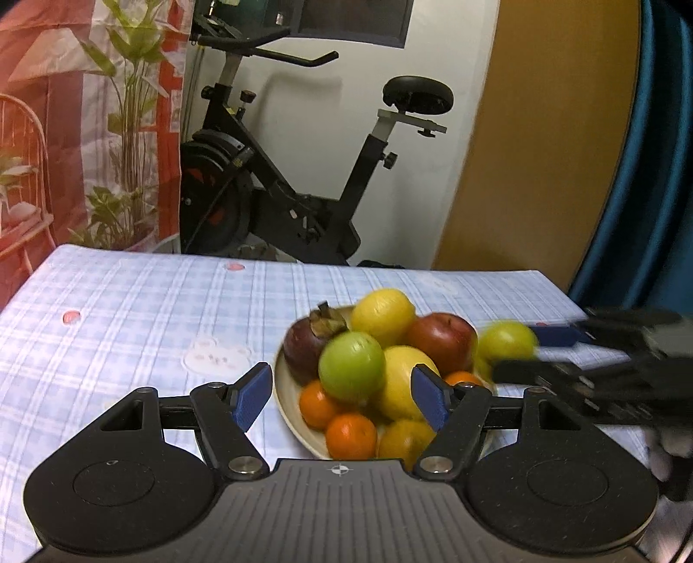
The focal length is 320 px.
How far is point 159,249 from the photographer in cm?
101.5

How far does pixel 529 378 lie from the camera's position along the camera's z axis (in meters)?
0.162

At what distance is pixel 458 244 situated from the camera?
2.060ft

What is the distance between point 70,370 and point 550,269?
2.597ft

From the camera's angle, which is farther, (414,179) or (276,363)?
(414,179)

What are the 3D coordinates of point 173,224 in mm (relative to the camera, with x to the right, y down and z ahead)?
(-604, -247, 1037)

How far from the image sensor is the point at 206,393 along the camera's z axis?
94mm

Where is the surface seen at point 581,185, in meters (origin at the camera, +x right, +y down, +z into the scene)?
(0.467, -0.208, 0.474)

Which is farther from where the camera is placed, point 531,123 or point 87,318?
point 531,123

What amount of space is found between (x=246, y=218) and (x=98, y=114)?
0.647 metres

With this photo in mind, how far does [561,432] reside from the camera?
6.1 centimetres

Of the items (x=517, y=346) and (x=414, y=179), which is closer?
(x=517, y=346)

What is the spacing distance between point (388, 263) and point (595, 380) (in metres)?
1.245

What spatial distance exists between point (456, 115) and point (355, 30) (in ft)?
1.850

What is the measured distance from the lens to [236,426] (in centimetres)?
7.7

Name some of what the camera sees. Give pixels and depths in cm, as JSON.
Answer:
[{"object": "beige plate", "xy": [284, 390], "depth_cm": 23.4}, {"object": "wooden panel", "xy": [542, 152], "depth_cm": 47.7}, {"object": "red apple", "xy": [442, 340], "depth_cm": 25.8}, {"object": "printed curtain", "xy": [87, 130], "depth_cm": 54.9}, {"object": "green fruit", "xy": [352, 366], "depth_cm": 19.8}, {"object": "mangosteen", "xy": [310, 344], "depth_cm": 23.9}]

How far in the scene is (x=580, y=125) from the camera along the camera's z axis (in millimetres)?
421

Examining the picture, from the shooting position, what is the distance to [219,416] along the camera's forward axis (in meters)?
0.082
